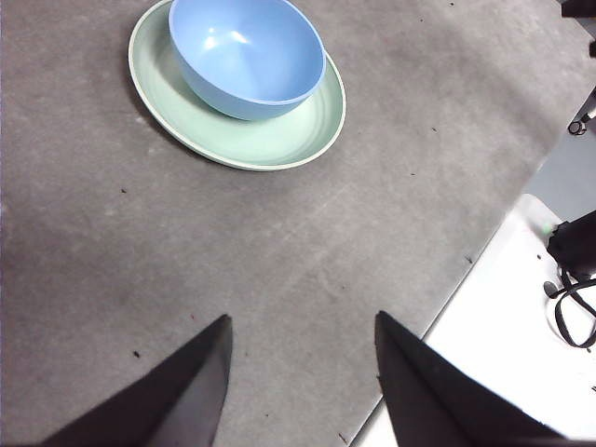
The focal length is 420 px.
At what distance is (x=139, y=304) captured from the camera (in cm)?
29.5

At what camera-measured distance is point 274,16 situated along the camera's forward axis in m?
0.412

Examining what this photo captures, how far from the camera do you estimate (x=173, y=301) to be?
305 millimetres

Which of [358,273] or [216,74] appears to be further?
[216,74]

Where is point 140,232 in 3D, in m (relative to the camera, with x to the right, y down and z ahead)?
(-0.122, 0.006, 0.315)

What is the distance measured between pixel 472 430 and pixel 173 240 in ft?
0.936

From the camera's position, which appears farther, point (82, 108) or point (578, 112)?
point (578, 112)

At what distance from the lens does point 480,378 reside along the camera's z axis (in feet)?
1.247

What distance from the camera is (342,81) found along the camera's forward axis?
0.473 metres

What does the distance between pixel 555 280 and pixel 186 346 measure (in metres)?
0.481

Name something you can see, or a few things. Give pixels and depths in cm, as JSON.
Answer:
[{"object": "bowl", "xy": [247, 51], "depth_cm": 42.8}]

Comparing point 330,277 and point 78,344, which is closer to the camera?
point 78,344

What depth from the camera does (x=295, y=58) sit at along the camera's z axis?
0.412 metres

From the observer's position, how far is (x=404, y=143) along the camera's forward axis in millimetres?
469

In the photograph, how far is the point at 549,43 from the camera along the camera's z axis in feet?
2.313

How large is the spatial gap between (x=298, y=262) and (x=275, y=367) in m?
0.088

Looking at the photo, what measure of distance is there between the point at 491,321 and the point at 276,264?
8.74 inches

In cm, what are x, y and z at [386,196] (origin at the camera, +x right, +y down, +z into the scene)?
(8.2, -2.7, 42.6)
